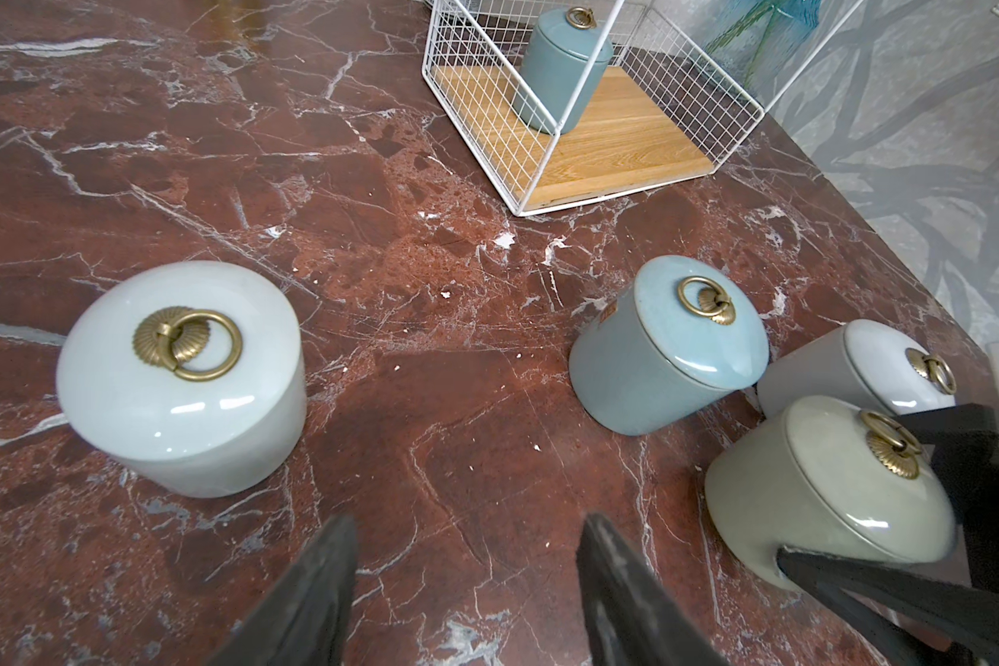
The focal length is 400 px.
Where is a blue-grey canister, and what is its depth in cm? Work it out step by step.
Position in the image: (673, 345)
Edges: (633, 281), (694, 411)
Span in pixels = √((694 − 633)² + (411 − 281)²) = 144 px
Actual span ≈ 7.5 cm
Distance from the camera = focal length × actual span ÷ span in pixels = 400 × 7.5 ÷ 144 = 20.8 cm
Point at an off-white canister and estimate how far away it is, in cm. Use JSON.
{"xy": [820, 484], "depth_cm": 18.2}
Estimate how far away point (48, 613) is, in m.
0.156
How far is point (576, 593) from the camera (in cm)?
21.1
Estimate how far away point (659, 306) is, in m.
0.212
